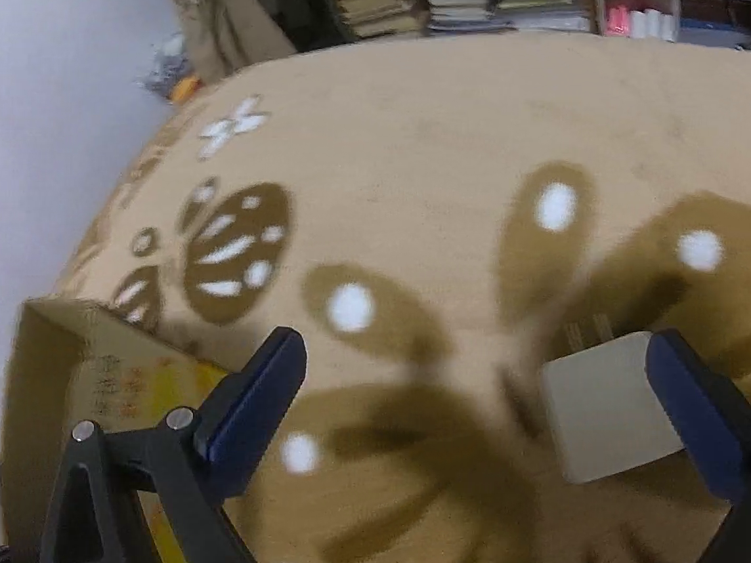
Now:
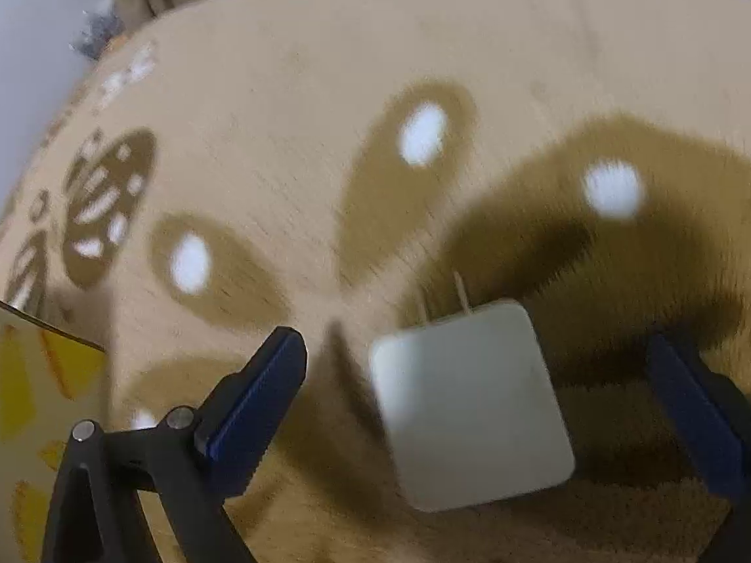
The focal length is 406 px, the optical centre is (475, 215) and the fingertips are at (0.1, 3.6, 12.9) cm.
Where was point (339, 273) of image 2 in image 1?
[496, 315]
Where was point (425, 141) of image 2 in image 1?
[559, 213]
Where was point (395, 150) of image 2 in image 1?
[536, 220]
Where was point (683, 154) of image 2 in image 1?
out of view
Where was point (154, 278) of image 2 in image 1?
[309, 318]
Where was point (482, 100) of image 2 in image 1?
[600, 179]
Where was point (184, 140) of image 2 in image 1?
[325, 198]
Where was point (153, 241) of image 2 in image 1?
[305, 286]
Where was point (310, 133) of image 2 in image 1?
[457, 201]
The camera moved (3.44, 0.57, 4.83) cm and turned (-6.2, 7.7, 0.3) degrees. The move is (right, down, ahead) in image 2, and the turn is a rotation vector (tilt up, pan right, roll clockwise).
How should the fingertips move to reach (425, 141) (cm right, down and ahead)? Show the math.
Same point in image 1: (559, 213)
Lens distortion: small
Without the rotation = (559, 213) rotated by (6.2, -7.7, -0.3) degrees = (503, 169)
Parallax in x = 503 - 425 = 78 px
Pixels from centre = 503 - 475 = 28 px
Depth = (focal length * move right - pixels from centre * move ahead) / parallax = (406 * 3.44 - 28 * 4.83) / 78 = (1396.64 - 135.24) / 78 = 1261.4 / 78 = 16.2 cm
Right of the camera = (x - centre x) * depth / focal length = (425 - 475) * 16.2 / 406 = -2.0 cm
Down from the camera = (y - centre y) * depth / focal length = (141 - 215) * 16.2 / 406 = -3.0 cm
Offset = (right, down, depth) - fingertips = (-2.0, -3.0, 16.2) - (0.1, 3.6, 12.9) = (-2.1, -6.6, 3.3) cm
Between the fingers? no
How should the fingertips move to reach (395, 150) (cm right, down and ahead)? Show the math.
Same point in image 1: (536, 220)
Lens distortion: small
Without the rotation = (536, 220) rotated by (6.2, -7.7, -0.3) degrees = (481, 176)
Parallax in x = 481 - 395 = 86 px
Pixels from centre = 481 - 475 = 6 px
Depth = (focal length * move right - pixels from centre * move ahead) / parallax = (406 * 3.44 - 6 * 4.83) / 86 = (1396.64 - 28.98) / 86 = 1367.66 / 86 = 15.9 cm
Right of the camera = (x - centre x) * depth / focal length = (395 - 475) * 15.9 / 406 = -3.1 cm
Down from the camera = (y - centre y) * depth / focal length = (150 - 215) * 15.9 / 406 = -2.5 cm
Offset = (right, down, depth) - fingertips = (-3.1, -2.5, 15.9) - (0.1, 3.6, 12.9) = (-3.2, -6.1, 3.0) cm
Between the fingers? no
